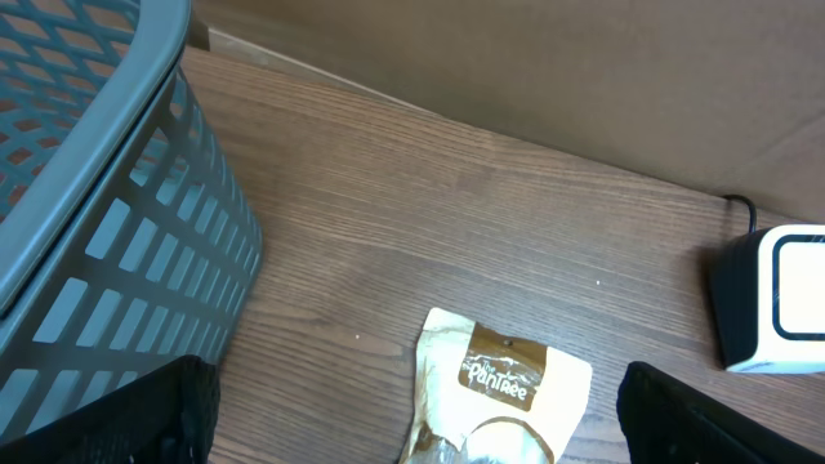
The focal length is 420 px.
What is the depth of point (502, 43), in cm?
39.2
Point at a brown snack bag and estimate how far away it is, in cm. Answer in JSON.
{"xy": [503, 387], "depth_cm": 35.7}
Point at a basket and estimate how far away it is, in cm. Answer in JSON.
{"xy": [130, 231], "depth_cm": 18.6}
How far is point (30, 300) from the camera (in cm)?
13.2
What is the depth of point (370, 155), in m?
0.464
